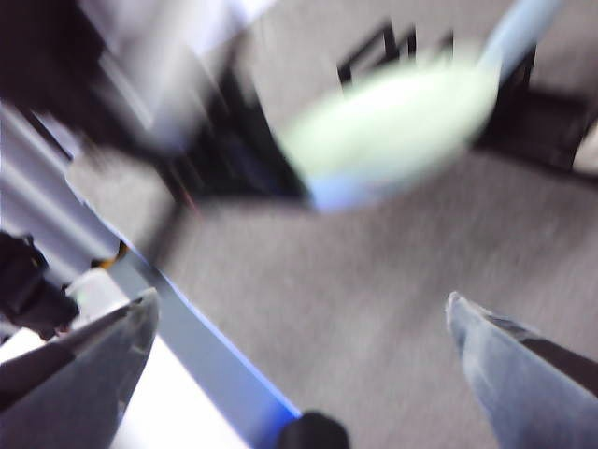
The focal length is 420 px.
The distance from the camera to pixel [548, 106] is 54.1 cm.
Pixel [574, 267] appears at a camera distance of 40.9 cm.
The z-distance from the camera to pixel [191, 307] is 52.2 cm.
Pixel [283, 90] is at a depth of 75.3 cm.
The actual distance between pixel [188, 384] and pixel [228, 435] is close to 7.6 cm.
distance from pixel [548, 106] to pixel [574, 267] is roughly 23.8 cm
Pixel [228, 435] sits 41.2 cm from the camera.
The distance between the lens and pixel [338, 256] is 49.8 cm.
